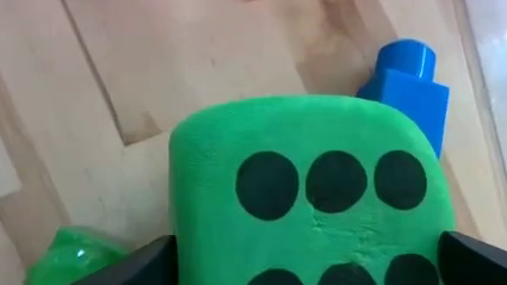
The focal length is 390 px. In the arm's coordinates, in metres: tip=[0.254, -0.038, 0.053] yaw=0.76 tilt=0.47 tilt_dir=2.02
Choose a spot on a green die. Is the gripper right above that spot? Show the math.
Green die: at (311, 274)
Spot straight below the gripper: (319, 257)
Offset right in the image ≈ -0.005 m
Offset up in the image ≈ -0.004 m
Image right, in the arm's axes = (cos(yaw), sin(yaw)) = (cos(0.76), sin(0.76)) = (0.725, 0.689)
Image up, in the arm's axes = (-sin(yaw), cos(yaw)) = (-0.689, 0.725)
Move = offset right · image right + offset up · image up = -0.005 · (0.725, 0.689) + (-0.004) · (-0.689, 0.725) = (-0.001, -0.006) m
New position = tip + move = (0.254, -0.038) + (-0.001, -0.006) = (0.253, -0.044) m
Length of the move = √((-0.001)² + (-0.006)²) = 0.006 m
Lined up (within 0.02 m)? 0.006 < 0.02, so yes
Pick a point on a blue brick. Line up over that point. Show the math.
Blue brick: at (408, 79)
Spot straight below the gripper: (319, 257)
Offset right in the image ≈ 0.050 m
Offset up in the image ≈ 0.070 m
Image right, in the arm's axes = (cos(yaw), sin(yaw)) = (cos(0.76), sin(0.76)) = (0.725, 0.689)
Image up, in the arm's axes = (-sin(yaw), cos(yaw)) = (-0.689, 0.725)
Move = offset right · image right + offset up · image up = 0.050 · (0.725, 0.689) + 0.070 · (-0.689, 0.725) = (-0.012, 0.085) m
New position = tip + move = (0.254, -0.038) + (-0.012, 0.085) = (0.242, 0.047) m
Length of the move = √((-0.012)² + 0.085²) = 0.086 m
Lined up to begin with (within 0.02 m)? 0.086 ≥ 0.02, so no
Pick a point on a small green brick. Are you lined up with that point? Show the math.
Small green brick: at (68, 264)
Spot straight below the gripper: (319, 257)
Offset right in the image ≈ -0.081 m
Offset up in the image ≈ -0.005 m
Image right, in the arm's axes = (cos(yaw), sin(yaw)) = (cos(0.76), sin(0.76)) = (0.725, 0.689)
Image up, in the arm's axes = (-sin(yaw), cos(yaw)) = (-0.689, 0.725)
Move = offset right · image right + offset up · image up = -0.081 · (0.725, 0.689) + (-0.005) · (-0.689, 0.725) = (-0.055, -0.059) m
New position = tip + move = (0.254, -0.038) + (-0.055, -0.059) = (0.199, -0.097) m
Length of the move = √((-0.055)² + (-0.059)²) = 0.081 m
Lined up (within 0.02 m)? 0.081 ≥ 0.02, so no
